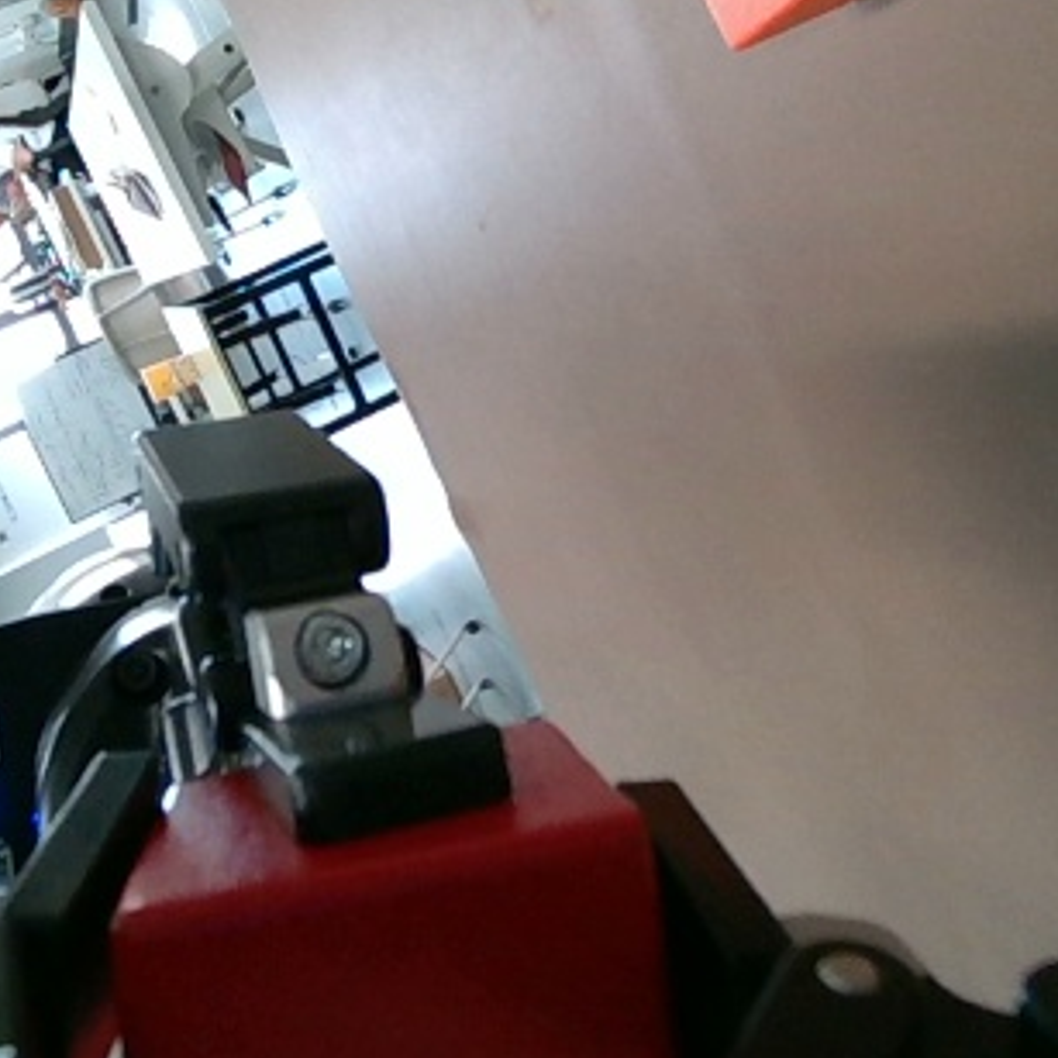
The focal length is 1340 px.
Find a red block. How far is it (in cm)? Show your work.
Position in the image: (435, 994)
Endpoints: (119, 996), (660, 934)
Span in pixels = sqrt((660 - 119)^2 + (996 - 934)^2) = 545 px
Real span: about 4.9 cm
Distance from the camera = focal length * real span / span in pixels = 1340 * 4.9 / 545 = 12.0 cm
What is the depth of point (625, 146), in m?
0.639
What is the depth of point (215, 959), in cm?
11.6
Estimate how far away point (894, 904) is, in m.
0.747
